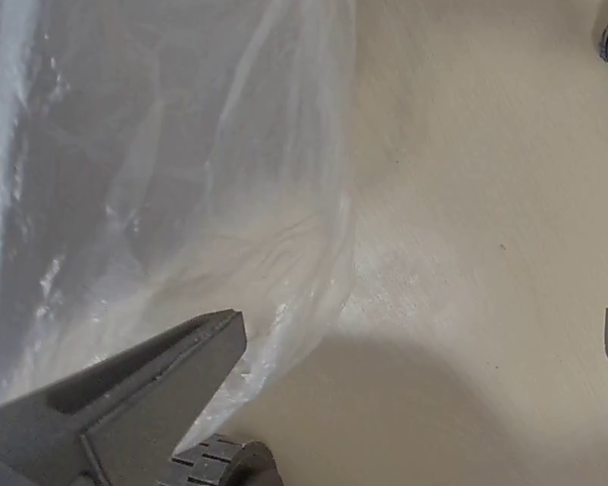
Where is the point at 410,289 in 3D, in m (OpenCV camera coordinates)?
(0.077, 0.037, 0.291)

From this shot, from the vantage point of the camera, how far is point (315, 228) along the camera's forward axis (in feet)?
0.98

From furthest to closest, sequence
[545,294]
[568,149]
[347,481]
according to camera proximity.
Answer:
[347,481]
[545,294]
[568,149]

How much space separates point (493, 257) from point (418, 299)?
0.06 metres

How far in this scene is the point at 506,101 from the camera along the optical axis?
0.23 meters

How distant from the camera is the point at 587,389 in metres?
0.27

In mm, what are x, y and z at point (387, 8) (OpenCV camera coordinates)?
(54, -165, 241)

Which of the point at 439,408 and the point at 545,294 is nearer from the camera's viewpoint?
the point at 545,294

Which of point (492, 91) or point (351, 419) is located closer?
point (492, 91)

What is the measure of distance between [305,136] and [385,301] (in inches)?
5.37

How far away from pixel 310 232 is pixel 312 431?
188 millimetres

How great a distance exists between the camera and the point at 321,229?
299 mm

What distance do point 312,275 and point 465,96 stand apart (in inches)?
6.98

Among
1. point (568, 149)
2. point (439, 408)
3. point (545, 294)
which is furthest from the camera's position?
point (439, 408)

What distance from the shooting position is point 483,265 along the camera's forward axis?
26.8 centimetres

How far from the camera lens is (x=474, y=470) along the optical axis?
325 mm

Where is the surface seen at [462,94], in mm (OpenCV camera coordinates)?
(107, -100, 240)

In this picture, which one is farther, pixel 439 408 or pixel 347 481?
pixel 347 481

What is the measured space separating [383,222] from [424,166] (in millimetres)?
50

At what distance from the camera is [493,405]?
0.30m

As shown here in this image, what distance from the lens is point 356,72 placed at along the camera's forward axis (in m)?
0.26

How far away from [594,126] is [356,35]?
18.7 centimetres

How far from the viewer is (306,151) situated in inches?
10.90
